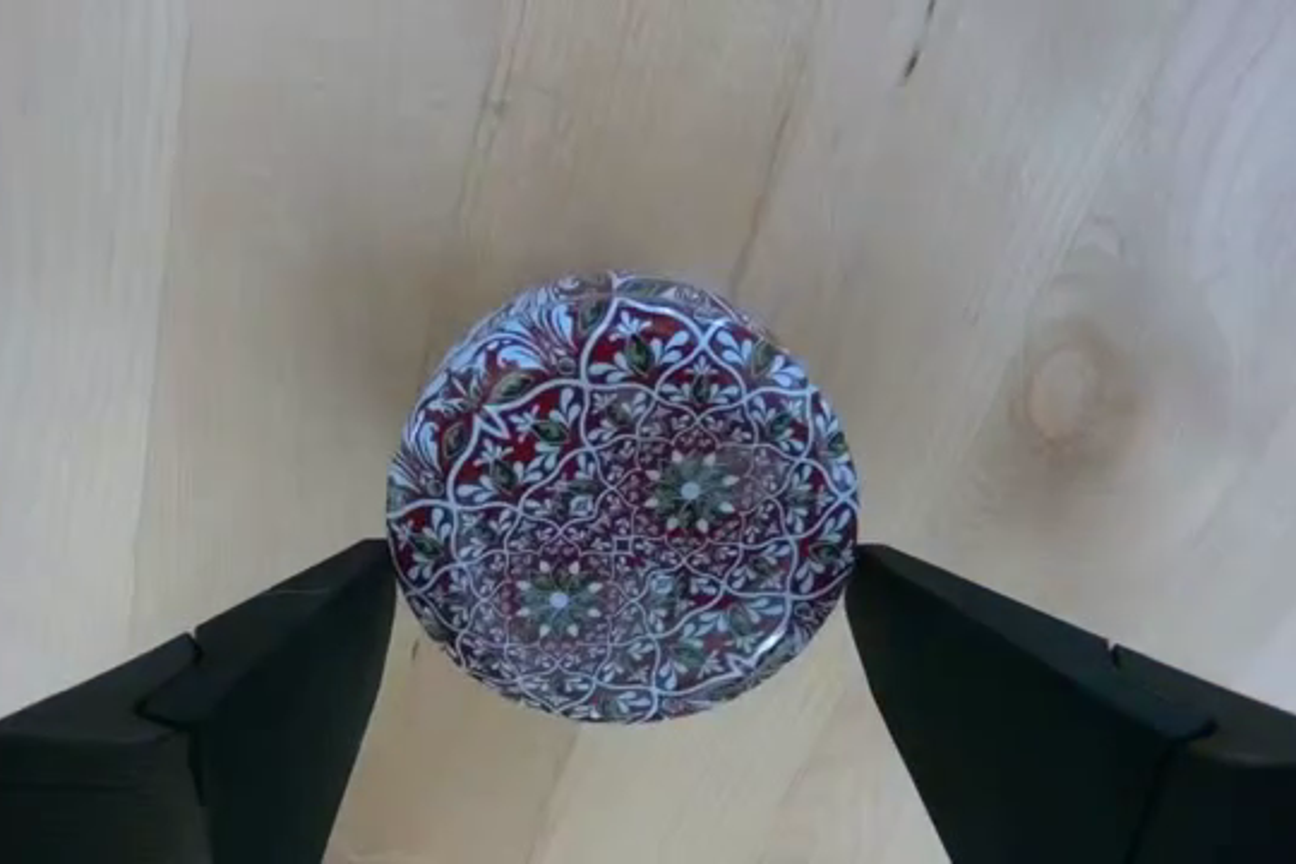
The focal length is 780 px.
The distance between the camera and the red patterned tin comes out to 9.7 centimetres.
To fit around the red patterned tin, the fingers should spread 6.1 centimetres.
